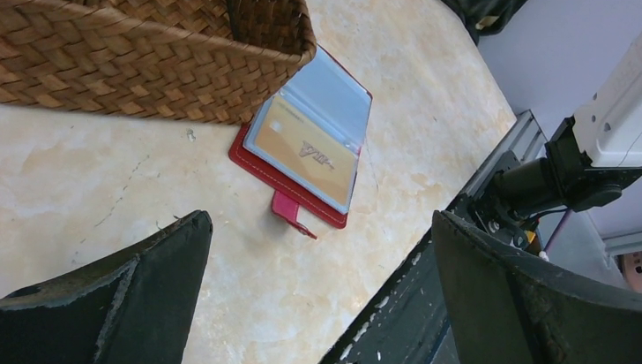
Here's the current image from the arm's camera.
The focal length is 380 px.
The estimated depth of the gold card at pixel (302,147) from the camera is 0.28 metres.
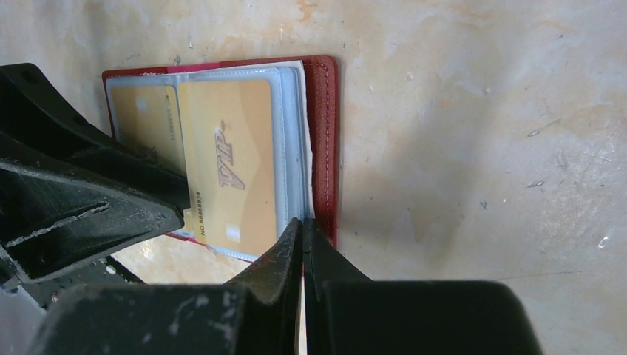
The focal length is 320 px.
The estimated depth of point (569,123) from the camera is 0.10 metres.
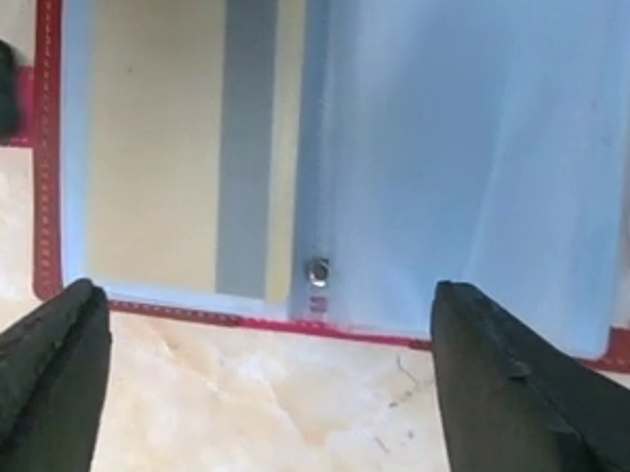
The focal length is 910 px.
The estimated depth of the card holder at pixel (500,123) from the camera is 0.21 metres.
